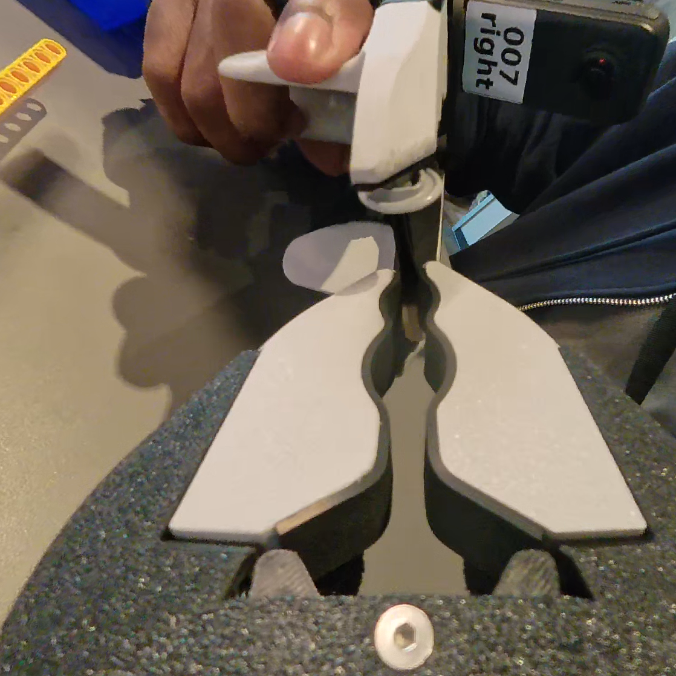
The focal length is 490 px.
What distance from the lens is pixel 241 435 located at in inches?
3.21

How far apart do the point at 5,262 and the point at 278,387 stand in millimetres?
117

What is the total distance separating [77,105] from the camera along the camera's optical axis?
21.1 cm

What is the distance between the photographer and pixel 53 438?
144mm

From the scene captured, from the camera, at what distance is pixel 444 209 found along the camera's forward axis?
2.57m

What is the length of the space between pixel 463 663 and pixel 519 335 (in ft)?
0.20

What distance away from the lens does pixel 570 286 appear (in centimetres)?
32.5

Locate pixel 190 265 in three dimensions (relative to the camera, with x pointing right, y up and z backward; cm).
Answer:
(-5.7, 3.0, -20.4)

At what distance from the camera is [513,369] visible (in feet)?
0.28

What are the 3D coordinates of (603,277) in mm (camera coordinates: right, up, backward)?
(184, 42, -309)

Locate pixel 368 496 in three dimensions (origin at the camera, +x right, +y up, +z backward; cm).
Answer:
(0.5, -2.3, -7.2)

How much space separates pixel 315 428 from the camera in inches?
3.17

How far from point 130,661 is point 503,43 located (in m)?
0.23

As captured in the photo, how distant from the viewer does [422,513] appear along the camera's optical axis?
0.21 metres

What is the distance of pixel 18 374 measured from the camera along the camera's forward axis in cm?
14.7
